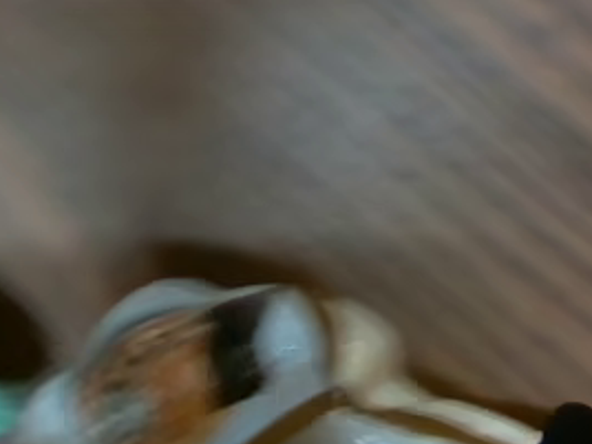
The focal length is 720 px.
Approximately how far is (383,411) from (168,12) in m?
0.095

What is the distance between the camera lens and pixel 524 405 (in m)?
0.177

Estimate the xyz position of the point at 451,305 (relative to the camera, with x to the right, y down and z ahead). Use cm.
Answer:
(3.4, 1.9, 17.0)

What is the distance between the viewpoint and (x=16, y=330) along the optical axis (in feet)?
0.503

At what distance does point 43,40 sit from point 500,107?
101mm

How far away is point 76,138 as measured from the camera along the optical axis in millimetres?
149

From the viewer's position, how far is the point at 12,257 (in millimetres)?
151

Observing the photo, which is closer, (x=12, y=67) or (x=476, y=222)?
(x=12, y=67)

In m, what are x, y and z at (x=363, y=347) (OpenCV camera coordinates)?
(0.014, 0.027, 0.164)

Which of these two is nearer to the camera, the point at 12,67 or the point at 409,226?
the point at 12,67

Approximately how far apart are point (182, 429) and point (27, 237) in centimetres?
5.4

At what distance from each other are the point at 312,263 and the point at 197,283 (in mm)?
26

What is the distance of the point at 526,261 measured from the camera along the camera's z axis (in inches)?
6.76

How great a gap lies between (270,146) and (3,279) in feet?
0.215

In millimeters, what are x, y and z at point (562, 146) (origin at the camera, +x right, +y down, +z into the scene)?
(59, -17, 169)

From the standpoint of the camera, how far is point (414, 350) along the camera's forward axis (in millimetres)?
170

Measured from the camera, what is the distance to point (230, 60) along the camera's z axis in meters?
0.152

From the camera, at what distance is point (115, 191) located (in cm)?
15.2

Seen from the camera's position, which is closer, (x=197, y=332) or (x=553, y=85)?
(x=197, y=332)

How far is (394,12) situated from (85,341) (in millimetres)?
99

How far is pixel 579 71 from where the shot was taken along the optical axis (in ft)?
0.546
